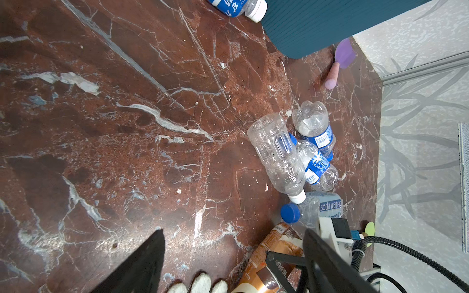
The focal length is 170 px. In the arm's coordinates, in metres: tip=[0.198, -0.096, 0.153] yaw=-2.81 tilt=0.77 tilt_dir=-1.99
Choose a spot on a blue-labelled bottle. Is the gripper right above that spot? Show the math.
Blue-labelled bottle: at (310, 115)
Where the gripper would land: (169, 194)
Error right in the picture: about 0.234 m
Error up in the picture: about 0.118 m
Picture right, in the arm's axes = (cos(yaw), sin(yaw)) = (cos(-2.81), sin(-2.81)) = (-0.946, -0.326)
Picture up, in the arm's axes = (-sin(yaw), cos(yaw)) = (0.326, -0.946)
Move = error right * picture right + error up * picture up = 0.234 * (-0.946, -0.326) + 0.118 * (0.326, -0.946) = (-0.183, -0.188) m
Goal = tip + move = (0.198, -0.096) + (-0.183, -0.188) = (0.015, -0.284) m
Length of the move = sqrt((-0.183)^2 + (-0.188)^2) = 0.262 m
Lined up (within 0.02 m)? 0.262 >= 0.02, so no
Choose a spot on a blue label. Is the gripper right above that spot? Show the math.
Blue label: at (232, 11)
Where the gripper would land: (169, 194)
Error right in the picture: about 0.077 m
Error up in the picture: about 0.251 m
Picture right, in the arm's axes = (cos(yaw), sin(yaw)) = (cos(-2.81), sin(-2.81)) = (-0.946, -0.326)
Picture up, in the arm's axes = (-sin(yaw), cos(yaw)) = (0.326, -0.946)
Move = error right * picture right + error up * picture up = 0.077 * (-0.946, -0.326) + 0.251 * (0.326, -0.946) = (0.009, -0.263) m
Goal = tip + move = (0.198, -0.096) + (0.009, -0.263) = (0.207, -0.359) m
Length of the move = sqrt(0.009^2 + (-0.263)^2) = 0.263 m
Lined up (within 0.02 m)? 0.263 >= 0.02, so no
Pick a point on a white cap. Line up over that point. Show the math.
White cap: at (258, 13)
Where the gripper would land: (169, 194)
Error right in the picture: about 0.119 m
Error up in the picture: about 0.260 m
Picture right, in the arm's axes = (cos(yaw), sin(yaw)) = (cos(-2.81), sin(-2.81)) = (-0.946, -0.326)
Picture up, in the arm's axes = (-sin(yaw), cos(yaw)) = (0.326, -0.946)
Move = error right * picture right + error up * picture up = 0.119 * (-0.946, -0.326) + 0.260 * (0.326, -0.946) = (-0.028, -0.285) m
Goal = tip + move = (0.198, -0.096) + (-0.028, -0.285) = (0.170, -0.381) m
Length of the move = sqrt((-0.028)^2 + (-0.285)^2) = 0.286 m
Lined up before moving (within 0.02 m)? 0.286 >= 0.02, so no
